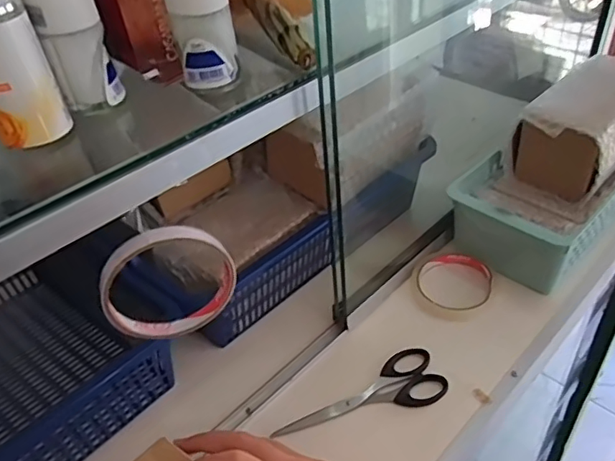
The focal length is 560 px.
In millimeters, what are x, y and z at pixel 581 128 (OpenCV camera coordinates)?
(258, -95, 511)

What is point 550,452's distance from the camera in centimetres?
121.8

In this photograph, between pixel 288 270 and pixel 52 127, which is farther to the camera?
pixel 288 270

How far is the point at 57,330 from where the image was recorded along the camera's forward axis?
0.571 meters

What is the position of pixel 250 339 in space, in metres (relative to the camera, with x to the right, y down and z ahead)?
(-0.053, 0.105, 0.535)

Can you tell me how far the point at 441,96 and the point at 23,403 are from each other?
0.688 m

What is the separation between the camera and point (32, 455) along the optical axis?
0.470 m

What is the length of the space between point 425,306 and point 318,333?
110 millimetres

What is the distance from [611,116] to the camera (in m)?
0.525

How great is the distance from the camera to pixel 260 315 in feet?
1.776

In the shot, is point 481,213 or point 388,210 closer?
point 481,213

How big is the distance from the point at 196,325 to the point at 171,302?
0.087 m

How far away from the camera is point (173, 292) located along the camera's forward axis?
48.3 cm

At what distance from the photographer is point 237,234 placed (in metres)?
0.521

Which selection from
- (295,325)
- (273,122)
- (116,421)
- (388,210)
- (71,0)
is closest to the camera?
(71,0)

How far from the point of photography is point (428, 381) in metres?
0.475

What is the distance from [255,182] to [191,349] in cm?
17.3

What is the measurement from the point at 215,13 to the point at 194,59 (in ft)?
0.102

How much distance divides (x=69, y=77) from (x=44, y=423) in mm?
302

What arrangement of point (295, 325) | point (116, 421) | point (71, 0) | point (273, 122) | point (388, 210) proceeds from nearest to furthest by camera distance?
point (71, 0) < point (273, 122) < point (116, 421) < point (295, 325) < point (388, 210)

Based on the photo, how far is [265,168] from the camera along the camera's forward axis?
578 mm

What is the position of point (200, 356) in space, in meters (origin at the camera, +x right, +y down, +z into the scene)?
(-0.098, 0.119, 0.525)
